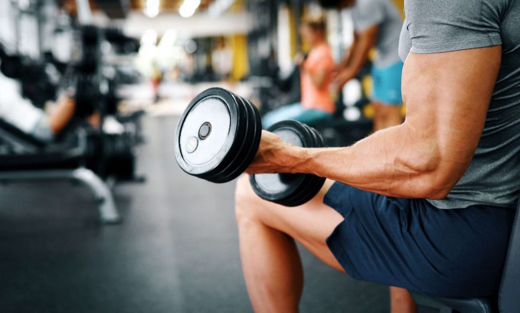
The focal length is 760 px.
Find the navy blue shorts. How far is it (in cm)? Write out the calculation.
Location: (419, 242)
Edges: (337, 226), (503, 258)
Apparent span = √((503 − 337)² + (258 − 226)²) = 169 px
True span ≈ 29.6 cm
Depth = focal length × true span ÷ apparent span = 760 × 29.6 ÷ 169 = 133.1 cm
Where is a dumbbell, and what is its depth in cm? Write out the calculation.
Location: (237, 146)
Edges: (181, 117), (322, 185)
Apparent span = √((322 − 181)² + (185 − 117)²) = 157 px
True span ≈ 29.2 cm
Depth = focal length × true span ÷ apparent span = 760 × 29.2 ÷ 157 = 141.4 cm
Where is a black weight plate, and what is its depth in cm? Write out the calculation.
Location: (241, 146)
Edges: (228, 181), (251, 108)
Apparent span = √((251 − 228)² + (181 − 108)²) = 77 px
True span ≈ 13.4 cm
Depth = focal length × true span ÷ apparent span = 760 × 13.4 ÷ 77 = 132.3 cm
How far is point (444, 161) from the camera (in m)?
1.19
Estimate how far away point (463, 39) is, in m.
1.15
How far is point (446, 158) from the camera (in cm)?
118.7
